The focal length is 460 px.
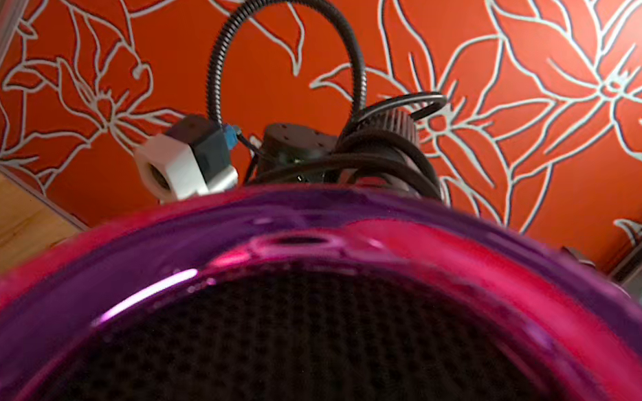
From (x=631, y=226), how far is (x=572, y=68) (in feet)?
0.842

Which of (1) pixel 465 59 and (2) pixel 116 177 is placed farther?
(2) pixel 116 177

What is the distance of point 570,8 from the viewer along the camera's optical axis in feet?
2.173

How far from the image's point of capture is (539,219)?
75.7cm

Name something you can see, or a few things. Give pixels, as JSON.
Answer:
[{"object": "cord coils", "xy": [385, 143]}]

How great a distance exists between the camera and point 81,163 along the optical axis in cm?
77.7

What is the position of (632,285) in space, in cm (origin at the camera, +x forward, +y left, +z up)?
(75.1, -48.0, -12.3)

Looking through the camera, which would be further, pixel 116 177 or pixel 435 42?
pixel 116 177

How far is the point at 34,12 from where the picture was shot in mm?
705

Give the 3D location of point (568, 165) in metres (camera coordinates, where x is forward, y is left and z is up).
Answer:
(0.729, -0.374, 0.052)

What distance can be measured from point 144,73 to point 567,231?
2.349ft

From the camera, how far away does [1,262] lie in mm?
578

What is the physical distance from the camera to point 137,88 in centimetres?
73.2

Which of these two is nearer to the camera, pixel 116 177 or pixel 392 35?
pixel 392 35

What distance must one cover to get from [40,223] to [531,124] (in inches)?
29.67

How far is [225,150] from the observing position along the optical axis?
28.1 cm

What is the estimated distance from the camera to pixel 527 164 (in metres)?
0.732

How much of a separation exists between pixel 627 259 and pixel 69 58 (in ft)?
3.092
